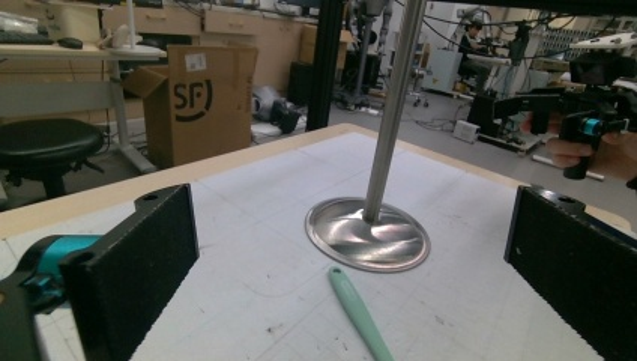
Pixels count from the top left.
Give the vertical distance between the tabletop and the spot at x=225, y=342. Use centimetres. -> Its height is 0.0 cm.
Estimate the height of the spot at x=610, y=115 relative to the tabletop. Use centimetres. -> Its height is 17.1 cm.
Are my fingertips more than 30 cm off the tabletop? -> No
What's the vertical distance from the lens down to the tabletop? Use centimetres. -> The camera is at 21.9 cm.
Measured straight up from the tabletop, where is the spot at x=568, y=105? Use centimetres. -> Its height is 16.9 cm.
